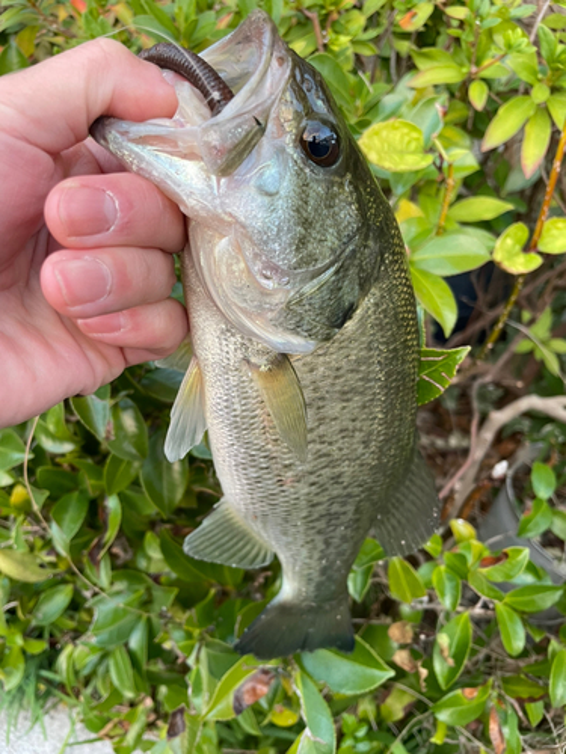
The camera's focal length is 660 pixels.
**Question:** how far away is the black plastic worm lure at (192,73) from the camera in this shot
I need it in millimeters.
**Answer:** 185 mm

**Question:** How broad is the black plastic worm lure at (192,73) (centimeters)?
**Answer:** 0.7 cm

